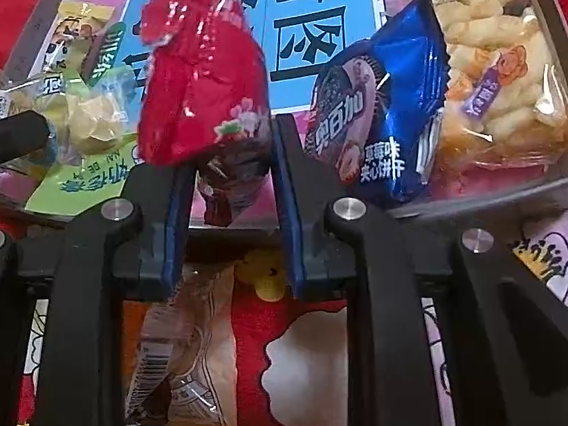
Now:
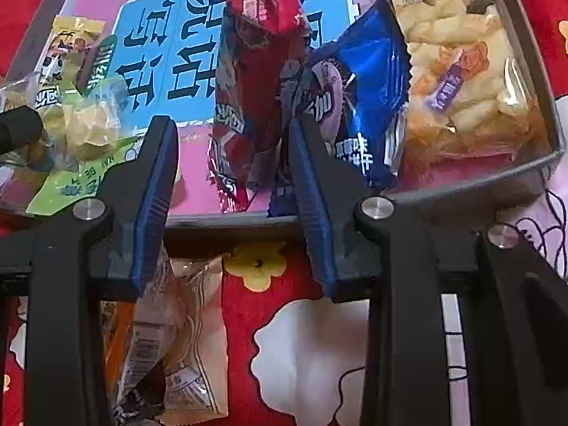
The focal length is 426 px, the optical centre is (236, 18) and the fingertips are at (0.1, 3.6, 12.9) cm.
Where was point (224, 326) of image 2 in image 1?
[234, 338]
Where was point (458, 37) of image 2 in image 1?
[495, 39]
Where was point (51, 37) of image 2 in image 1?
[56, 23]
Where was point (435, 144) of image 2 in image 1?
[469, 152]
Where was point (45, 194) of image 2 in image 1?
[46, 189]
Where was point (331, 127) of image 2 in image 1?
[361, 129]
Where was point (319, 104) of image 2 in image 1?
[350, 104]
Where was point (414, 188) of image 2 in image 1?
[444, 197]
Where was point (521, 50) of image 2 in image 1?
[558, 56]
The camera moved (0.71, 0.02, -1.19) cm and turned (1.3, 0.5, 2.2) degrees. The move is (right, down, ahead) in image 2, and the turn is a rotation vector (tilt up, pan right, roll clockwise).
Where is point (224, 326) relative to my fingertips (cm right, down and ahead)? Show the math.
Match in image 1: (234, 338)
Lens distortion: too large to triangulate
Depth ≈ 13.4 cm
Right of the camera ≈ -0.5 cm
Down from the camera ≈ 12.0 cm
Offset = (right, down, depth) - fingertips = (-0.5, 12.0, 13.4) - (0.1, 3.6, 12.9) = (-0.6, 8.4, 0.5) cm
If I closed now, would that point be between the fingertips? no
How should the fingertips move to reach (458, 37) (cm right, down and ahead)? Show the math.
Match in image 1: (495, 39)
Lens distortion: too large to triangulate
Depth ≈ 13.3 cm
Right of the camera ≈ 7.7 cm
Down from the camera ≈ 0.7 cm
Offset = (right, down, depth) - fingertips = (7.7, 0.7, 13.3) - (0.1, 3.6, 12.9) = (7.6, -2.9, 0.4) cm
If I closed now, would that point be between the fingertips? no
